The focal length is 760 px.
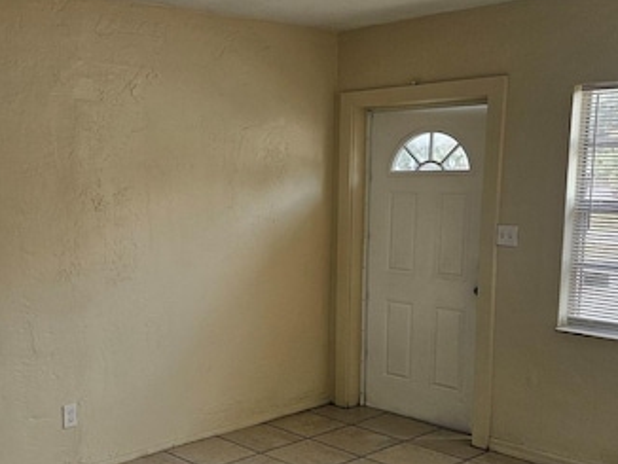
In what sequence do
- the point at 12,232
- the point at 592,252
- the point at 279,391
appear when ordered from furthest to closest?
1. the point at 279,391
2. the point at 592,252
3. the point at 12,232

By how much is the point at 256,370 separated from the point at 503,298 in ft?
4.82

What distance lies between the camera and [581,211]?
404cm

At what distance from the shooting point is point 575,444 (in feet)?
13.2

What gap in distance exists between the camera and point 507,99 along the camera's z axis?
13.8ft

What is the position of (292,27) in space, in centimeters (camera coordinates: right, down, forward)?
(-11, -121, 466)

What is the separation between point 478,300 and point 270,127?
5.07 feet

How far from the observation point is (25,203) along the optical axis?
3.42 meters

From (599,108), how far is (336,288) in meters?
1.88

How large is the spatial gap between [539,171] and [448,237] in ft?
2.30

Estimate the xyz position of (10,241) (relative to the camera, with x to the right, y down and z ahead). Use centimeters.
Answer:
(-138, 4, 337)

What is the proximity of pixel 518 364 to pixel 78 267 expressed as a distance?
236 cm

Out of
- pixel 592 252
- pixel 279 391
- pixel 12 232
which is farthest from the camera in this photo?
pixel 279 391

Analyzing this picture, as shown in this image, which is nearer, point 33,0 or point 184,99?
point 33,0

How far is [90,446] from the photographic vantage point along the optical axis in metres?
3.74

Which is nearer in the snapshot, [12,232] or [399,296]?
[12,232]

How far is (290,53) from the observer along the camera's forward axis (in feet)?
15.3

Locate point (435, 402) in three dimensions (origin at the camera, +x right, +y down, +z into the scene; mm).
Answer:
(750, 1040, 4730)

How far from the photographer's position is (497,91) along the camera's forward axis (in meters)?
4.23

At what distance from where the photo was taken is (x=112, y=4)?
147 inches

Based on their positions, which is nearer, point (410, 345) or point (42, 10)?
point (42, 10)

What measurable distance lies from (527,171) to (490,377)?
3.69 feet

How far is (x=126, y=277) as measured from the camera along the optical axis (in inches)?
152
